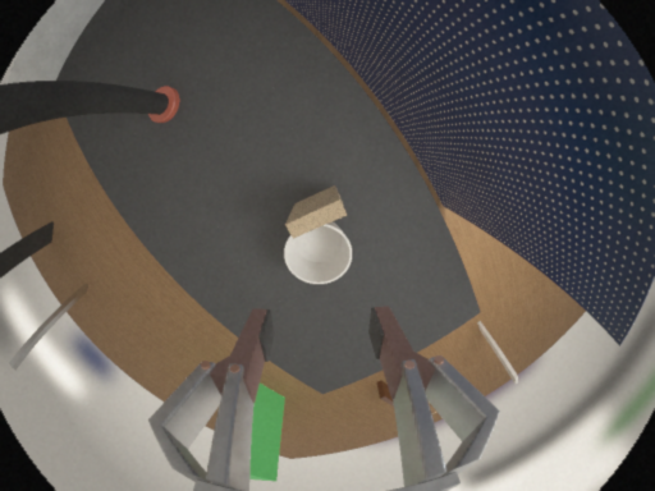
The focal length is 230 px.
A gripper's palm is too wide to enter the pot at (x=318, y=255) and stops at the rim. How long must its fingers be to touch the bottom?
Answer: 6.9 centimetres
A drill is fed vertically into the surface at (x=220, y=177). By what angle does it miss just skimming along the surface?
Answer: 90°
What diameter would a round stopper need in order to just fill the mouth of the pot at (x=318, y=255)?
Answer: 12.8 centimetres
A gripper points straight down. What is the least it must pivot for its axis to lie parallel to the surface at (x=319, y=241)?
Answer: 90°
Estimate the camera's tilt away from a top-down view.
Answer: 24°
